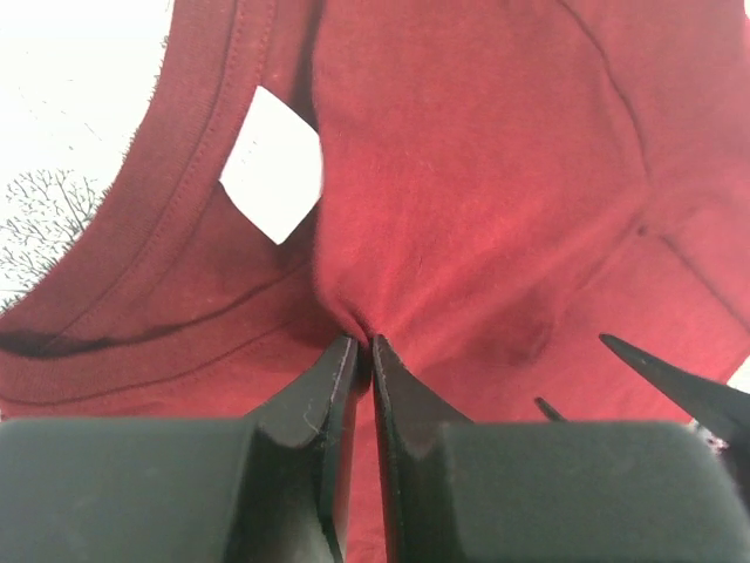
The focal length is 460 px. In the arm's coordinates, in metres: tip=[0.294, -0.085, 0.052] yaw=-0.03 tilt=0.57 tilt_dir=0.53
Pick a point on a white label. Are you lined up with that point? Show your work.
White label: at (272, 176)
Spot straight below the gripper: (325, 296)
Error right in the picture ≈ -0.012 m
Error up in the picture ≈ 0.045 m
Picture right, in the arm's axes = (cos(yaw), sin(yaw)) = (cos(-0.03), sin(-0.03)) = (1.000, -0.030)
Picture up, in the arm's axes = (-sin(yaw), cos(yaw)) = (0.030, 1.000)
Move = error right × picture right + error up × picture up = -0.012 × (1.000, -0.030) + 0.045 × (0.030, 1.000) = (-0.011, 0.045) m
Target = tip + move = (0.294, -0.085) + (-0.011, 0.045) = (0.283, -0.040) m
Distance to move = √((-0.011)² + 0.045²) = 0.046 m
Lined up (within 0.02 m)? 0.046 ≥ 0.02, so no
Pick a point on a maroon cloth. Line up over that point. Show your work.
Maroon cloth: at (537, 161)
Spot straight below the gripper: (325, 296)
Error right in the picture ≈ 0.106 m
Error up in the picture ≈ 0.032 m
Picture right, in the arm's axes = (cos(yaw), sin(yaw)) = (cos(-0.03), sin(-0.03)) = (1.000, -0.030)
Picture up, in the arm's axes = (-sin(yaw), cos(yaw)) = (0.030, 1.000)
Move = error right × picture right + error up × picture up = 0.106 × (1.000, -0.030) + 0.032 × (0.030, 1.000) = (0.107, 0.029) m
Target = tip + move = (0.294, -0.085) + (0.107, 0.029) = (0.401, -0.056) m
Distance to move = √(0.107² + 0.029²) = 0.111 m
Already lined up (within 0.02 m)? 0.111 ≥ 0.02, so no
